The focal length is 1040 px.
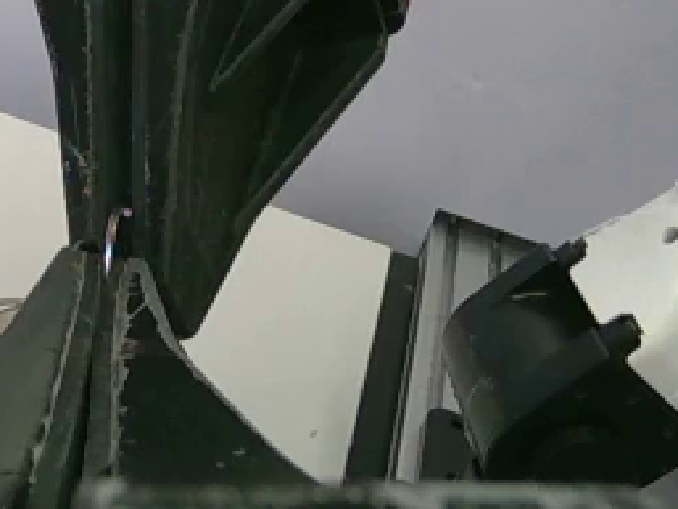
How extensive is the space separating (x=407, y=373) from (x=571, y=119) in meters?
0.205

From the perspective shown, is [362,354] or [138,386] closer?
[138,386]

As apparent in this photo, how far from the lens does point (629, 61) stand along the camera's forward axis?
0.657 m

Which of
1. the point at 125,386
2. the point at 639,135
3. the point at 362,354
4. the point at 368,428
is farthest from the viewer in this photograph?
the point at 639,135

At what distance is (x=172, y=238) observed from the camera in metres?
0.152

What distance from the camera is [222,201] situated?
0.539ft

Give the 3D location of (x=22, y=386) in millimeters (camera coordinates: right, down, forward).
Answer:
(-29, 12, 92)

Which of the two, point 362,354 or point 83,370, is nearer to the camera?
point 83,370

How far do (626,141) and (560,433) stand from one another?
343 mm

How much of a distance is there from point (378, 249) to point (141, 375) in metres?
0.589

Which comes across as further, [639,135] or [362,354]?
[639,135]

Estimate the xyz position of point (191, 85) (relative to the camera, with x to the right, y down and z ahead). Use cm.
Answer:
(-2.2, -2.5, 15.3)

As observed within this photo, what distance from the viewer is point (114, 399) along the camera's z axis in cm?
9.1

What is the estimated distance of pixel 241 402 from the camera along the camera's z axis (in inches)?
20.72

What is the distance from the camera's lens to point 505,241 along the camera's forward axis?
0.729 m

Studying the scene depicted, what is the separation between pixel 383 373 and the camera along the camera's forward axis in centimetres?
58.3

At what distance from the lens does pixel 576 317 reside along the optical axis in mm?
392

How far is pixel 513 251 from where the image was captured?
72.6 centimetres

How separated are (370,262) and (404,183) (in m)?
0.076

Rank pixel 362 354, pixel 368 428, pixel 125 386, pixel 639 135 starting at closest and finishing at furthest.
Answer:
pixel 125 386
pixel 368 428
pixel 362 354
pixel 639 135

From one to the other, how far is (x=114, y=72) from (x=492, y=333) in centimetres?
27.6

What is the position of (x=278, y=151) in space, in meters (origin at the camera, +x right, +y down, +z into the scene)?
(-0.011, -0.018, 0.183)

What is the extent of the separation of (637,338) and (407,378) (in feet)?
0.743
